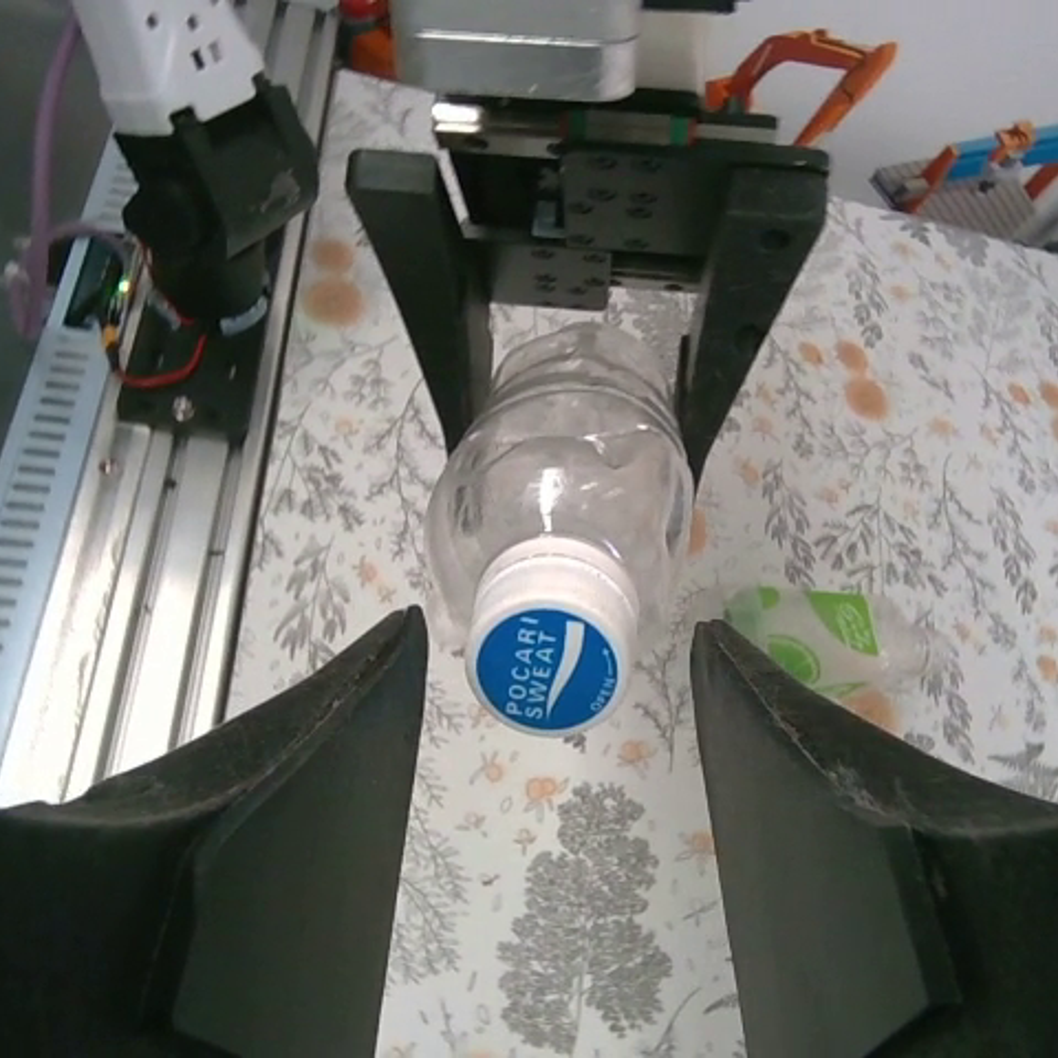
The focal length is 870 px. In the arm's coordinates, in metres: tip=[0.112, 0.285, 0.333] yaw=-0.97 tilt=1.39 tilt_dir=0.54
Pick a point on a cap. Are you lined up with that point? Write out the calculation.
Cap: at (549, 655)
Going straight down, the gripper lands at: (558, 637)
Error right in the image ≈ -0.002 m
Error up in the image ≈ -0.003 m
Image right, in the arm's axes = (cos(yaw), sin(yaw)) = (cos(-0.97), sin(-0.97)) = (0.565, -0.825)
Image up, in the arm's axes = (-sin(yaw), cos(yaw)) = (0.825, 0.565)
Move = error right × image right + error up × image up = -0.002 × (0.565, -0.825) + (-0.003) × (0.825, 0.565) = (-0.004, 0.000) m
New position = tip + move = (0.112, 0.285) + (-0.004, 0.000) = (0.108, 0.285) m
Length of the move = √((-0.004)² + 0.000²) = 0.004 m
Lined up (within 0.02 m)? 0.004 < 0.02, so yes
